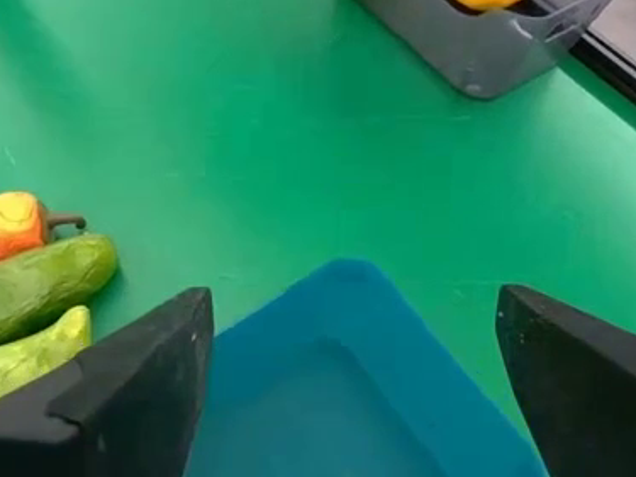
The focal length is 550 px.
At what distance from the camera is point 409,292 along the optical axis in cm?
33.4

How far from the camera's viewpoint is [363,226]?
35.2 centimetres

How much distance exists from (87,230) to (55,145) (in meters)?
0.071

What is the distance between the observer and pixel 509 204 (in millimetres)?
377

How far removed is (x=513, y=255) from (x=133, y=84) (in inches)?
11.29

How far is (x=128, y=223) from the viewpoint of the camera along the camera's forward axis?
1.086 ft

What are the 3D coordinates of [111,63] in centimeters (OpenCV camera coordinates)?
(-15.2, -12.8, 39.5)

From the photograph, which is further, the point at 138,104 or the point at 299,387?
the point at 138,104

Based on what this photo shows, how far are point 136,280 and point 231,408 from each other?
9.2cm

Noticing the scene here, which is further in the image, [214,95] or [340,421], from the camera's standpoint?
[214,95]

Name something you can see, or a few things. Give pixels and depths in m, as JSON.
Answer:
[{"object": "dark grey basket", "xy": [501, 14], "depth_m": 0.363}, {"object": "blue basket", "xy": [348, 404], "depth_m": 0.289}]

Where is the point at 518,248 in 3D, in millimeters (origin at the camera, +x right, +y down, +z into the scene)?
(130, 6, 360)

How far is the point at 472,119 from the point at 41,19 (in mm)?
337

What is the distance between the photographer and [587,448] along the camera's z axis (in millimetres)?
81

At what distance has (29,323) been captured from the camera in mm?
259

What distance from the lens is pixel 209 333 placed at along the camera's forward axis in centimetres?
10.1

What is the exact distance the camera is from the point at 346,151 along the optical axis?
38.1 centimetres

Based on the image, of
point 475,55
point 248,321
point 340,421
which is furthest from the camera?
point 475,55
